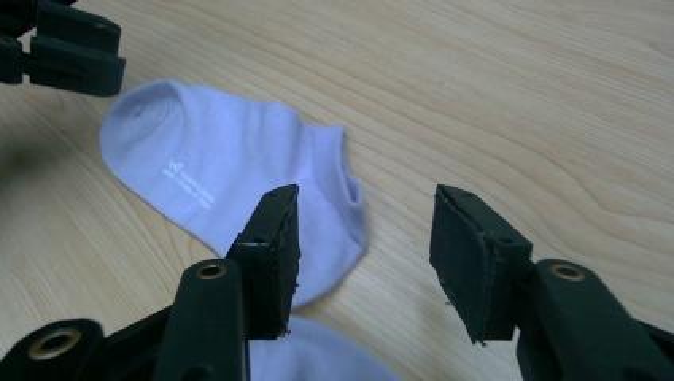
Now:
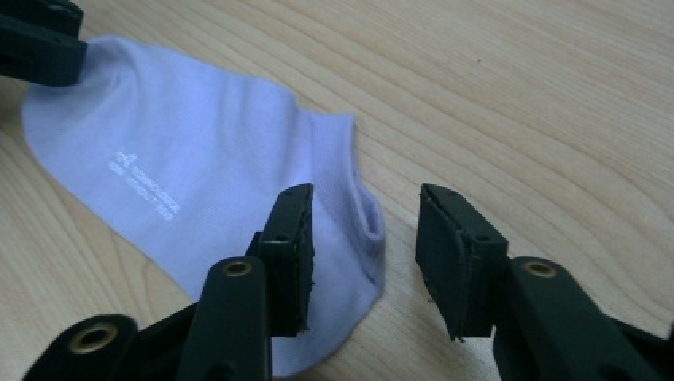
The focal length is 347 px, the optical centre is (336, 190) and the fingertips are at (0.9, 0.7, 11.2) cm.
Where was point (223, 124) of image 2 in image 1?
[246, 137]
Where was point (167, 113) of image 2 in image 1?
[205, 132]
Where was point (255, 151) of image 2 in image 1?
[270, 154]
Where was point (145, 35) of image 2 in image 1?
[186, 78]
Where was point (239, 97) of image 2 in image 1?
[258, 117]
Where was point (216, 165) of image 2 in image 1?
[242, 167]
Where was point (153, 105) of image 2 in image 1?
[195, 127]
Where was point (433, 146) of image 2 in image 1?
[406, 147]
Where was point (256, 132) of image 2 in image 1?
[271, 140]
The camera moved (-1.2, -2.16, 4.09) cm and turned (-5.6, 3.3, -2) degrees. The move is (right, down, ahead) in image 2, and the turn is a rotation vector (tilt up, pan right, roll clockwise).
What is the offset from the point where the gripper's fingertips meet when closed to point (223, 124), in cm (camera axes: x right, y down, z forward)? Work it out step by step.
In image 1: (246, 137)
Lens distortion: small
Corrected for the turn = (246, 137) rotated by (5.6, -3.3, 2) degrees = (225, 97)
Shift in y = 97 - 124 = -27 px
Pixels from centre = 97 - 190 = -93 px
Depth = (focal length * move down - pixels from centre * move ahead) / shift = (347 * (-2.16) - (-93) * 4.09) / (-27) = (-749.52 - (-380.37)) / (-27) = -369.15 / (-27) = 13.7 cm
Right of the camera = (x - centre x) * depth / focal length = (223 - 336) * 13.7 / 347 = -4.5 cm
Down from the camera = (y - centre y) * depth / focal length = (124 - 190) * 13.7 / 347 = -2.6 cm
From the fingertips = (right, down, depth) - fingertips = (-4.5, -2.6, 13.7) - (0.9, 0.7, 11.2) = (-5.4, -3.3, 2.5) cm
Between the fingers? no
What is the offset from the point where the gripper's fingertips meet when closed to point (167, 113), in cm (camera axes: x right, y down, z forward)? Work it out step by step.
In image 1: (205, 132)
Lens distortion: small
Corrected for the turn = (205, 132) rotated by (5.6, -3.3, 2) degrees = (181, 89)
Shift in y = 89 - 113 = -24 px
Pixels from centre = 89 - 190 = -101 px
Depth = (focal length * move down - pixels from centre * move ahead) / shift = (347 * (-2.16) - (-101) * 4.09) / (-24) = (-749.52 - (-413.09)) / (-24) = -336.43 / (-24) = 14.0 cm
Right of the camera = (x - centre x) * depth / focal length = (167 - 336) * 14.0 / 347 = -6.8 cm
Down from the camera = (y - centre y) * depth / focal length = (113 - 190) * 14.0 / 347 = -3.1 cm
From the fingertips = (right, down, depth) - fingertips = (-6.8, -3.1, 14.0) - (0.9, 0.7, 11.2) = (-7.7, -3.8, 2.8) cm
Between the fingers? no
